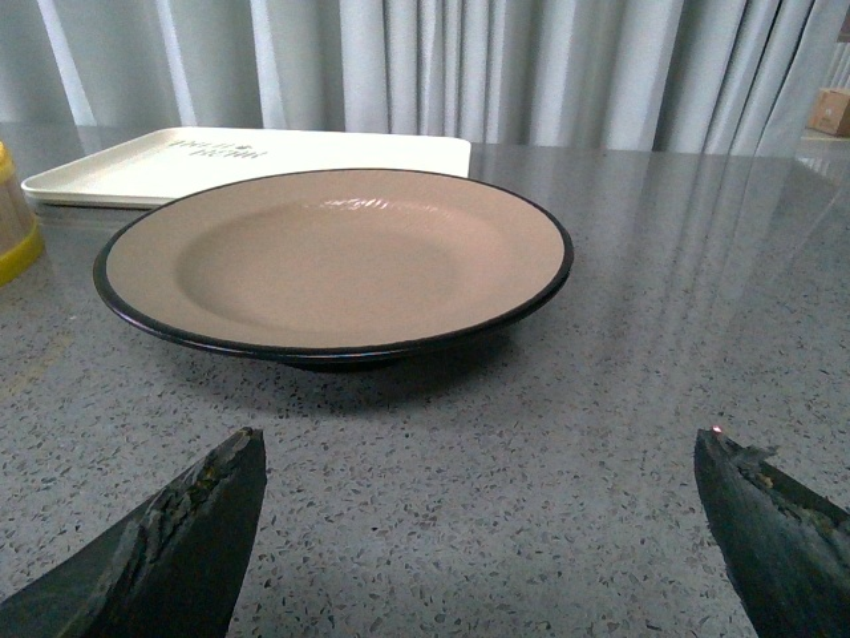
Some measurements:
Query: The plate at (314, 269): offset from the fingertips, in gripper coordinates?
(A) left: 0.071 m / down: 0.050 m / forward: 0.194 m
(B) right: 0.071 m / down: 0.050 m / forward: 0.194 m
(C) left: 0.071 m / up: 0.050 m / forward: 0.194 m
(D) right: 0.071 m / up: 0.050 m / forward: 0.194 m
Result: A
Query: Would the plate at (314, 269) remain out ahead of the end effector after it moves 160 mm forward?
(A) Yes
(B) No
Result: A
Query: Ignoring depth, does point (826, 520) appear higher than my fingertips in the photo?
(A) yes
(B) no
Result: B
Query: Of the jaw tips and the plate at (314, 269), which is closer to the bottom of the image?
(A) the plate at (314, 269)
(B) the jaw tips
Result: B
